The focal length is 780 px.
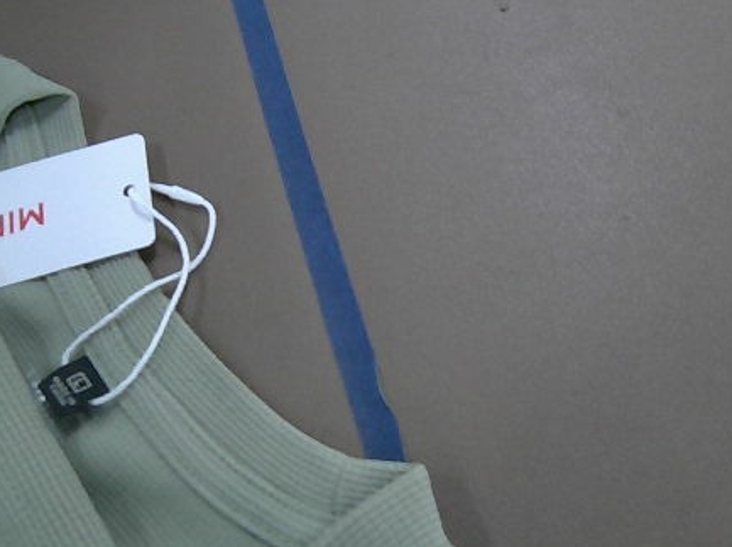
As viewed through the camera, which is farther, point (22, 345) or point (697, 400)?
point (22, 345)

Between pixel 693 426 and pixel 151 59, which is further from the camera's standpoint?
pixel 151 59

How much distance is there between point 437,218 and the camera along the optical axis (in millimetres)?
214

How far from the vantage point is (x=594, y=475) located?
7.05 inches

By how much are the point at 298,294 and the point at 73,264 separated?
6.8 cm

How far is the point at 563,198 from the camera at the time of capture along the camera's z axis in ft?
0.69

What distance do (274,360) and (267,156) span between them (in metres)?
0.06

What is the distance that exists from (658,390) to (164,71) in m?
0.17

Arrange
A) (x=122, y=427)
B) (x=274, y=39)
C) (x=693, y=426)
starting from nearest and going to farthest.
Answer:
1. (x=693, y=426)
2. (x=122, y=427)
3. (x=274, y=39)

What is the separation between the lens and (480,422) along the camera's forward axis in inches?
7.40

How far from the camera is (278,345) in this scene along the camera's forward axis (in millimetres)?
205

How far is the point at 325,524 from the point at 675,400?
87mm

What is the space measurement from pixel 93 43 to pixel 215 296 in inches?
4.20

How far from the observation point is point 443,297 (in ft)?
0.67

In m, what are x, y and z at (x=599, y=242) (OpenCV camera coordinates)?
(0.060, -0.008, 0.203)

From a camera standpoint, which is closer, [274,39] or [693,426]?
[693,426]

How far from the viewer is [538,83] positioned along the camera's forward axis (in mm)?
226

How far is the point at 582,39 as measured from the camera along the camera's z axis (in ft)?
0.76

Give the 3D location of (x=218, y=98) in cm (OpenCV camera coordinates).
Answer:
(-4.6, -5.4, 24.2)

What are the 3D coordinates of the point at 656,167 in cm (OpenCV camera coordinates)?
(7.7, -2.8, 21.0)

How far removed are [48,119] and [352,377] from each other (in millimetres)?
133

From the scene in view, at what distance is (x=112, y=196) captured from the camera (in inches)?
9.07

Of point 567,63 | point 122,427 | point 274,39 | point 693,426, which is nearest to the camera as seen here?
point 693,426
